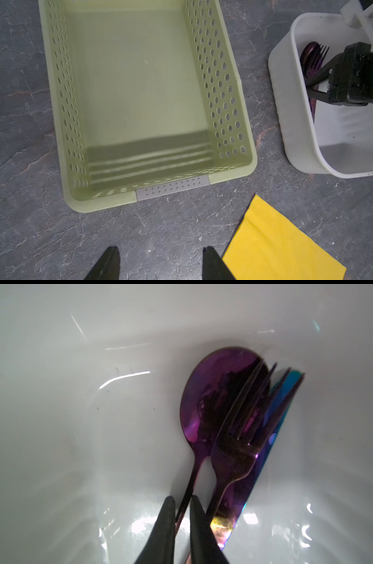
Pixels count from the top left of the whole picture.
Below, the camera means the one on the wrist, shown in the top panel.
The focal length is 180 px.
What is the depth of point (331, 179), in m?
0.325
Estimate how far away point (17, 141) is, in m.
0.243
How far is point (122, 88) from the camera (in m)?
0.275
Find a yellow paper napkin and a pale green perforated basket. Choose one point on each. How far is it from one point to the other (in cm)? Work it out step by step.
Yellow paper napkin: pixel (283, 264), depth ≈ 28.2 cm
Pale green perforated basket: pixel (138, 83), depth ≈ 28.1 cm
Offset in the image plane ≈ 34.9 cm
Depth offset = 28.2 - 28.1 = 0.1 cm
Total distance = √(offset in the image plane² + depth offset²) = √(34.9² + 0.1²) = 34.9 cm
